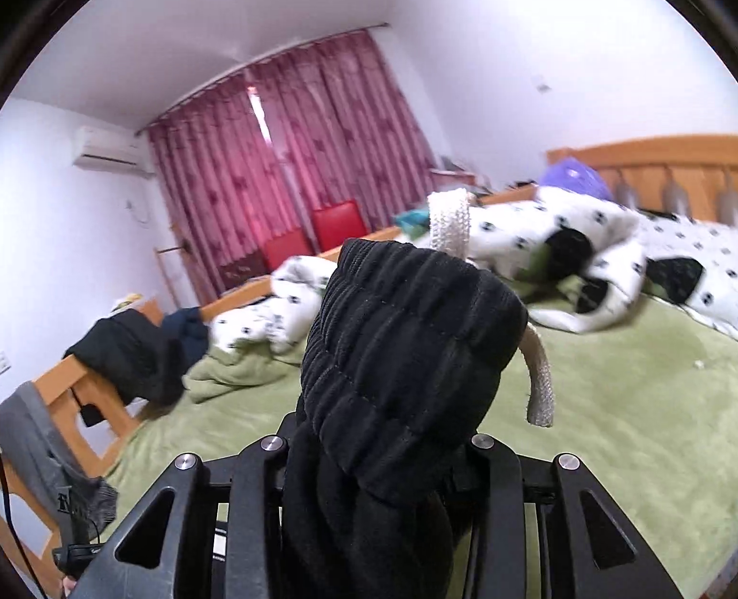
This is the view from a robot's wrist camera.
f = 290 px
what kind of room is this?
a bedroom
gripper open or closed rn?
closed on black fabric
Is the point at [493, 76] less than 0.6m out from the lens?
Nope.
distance camera the point at [219, 425]
0.69m.
Give me the range from the camera to the ribbed waistband at pixel [405, 329].
0.07m.
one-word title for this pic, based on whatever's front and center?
Garment
